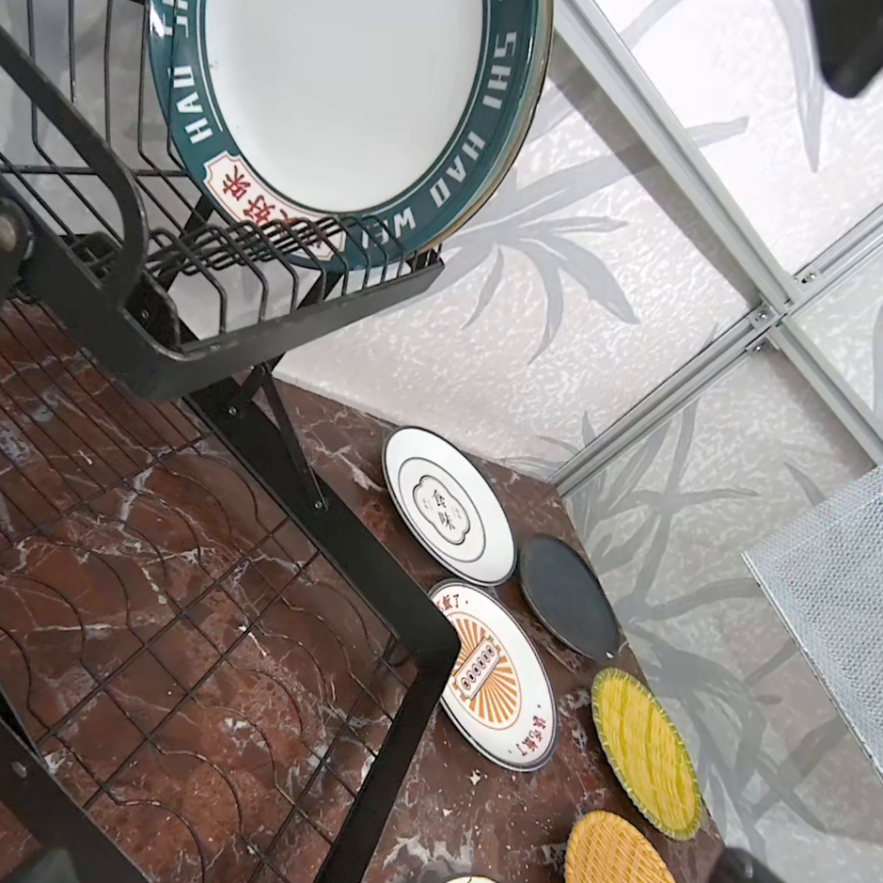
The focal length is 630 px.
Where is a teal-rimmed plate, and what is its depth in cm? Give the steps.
Location: (350, 82)
Endpoints: (165, 117), (531, 117)
Apparent span = 531 - 165 = 366 px
True span ≈ 19.2 cm
Distance from the camera = focal length · true span / apparent span = 630 · 19.2 / 366 = 33.0 cm
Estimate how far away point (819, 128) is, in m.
0.658
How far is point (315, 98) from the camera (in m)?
0.350
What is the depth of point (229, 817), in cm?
37.8
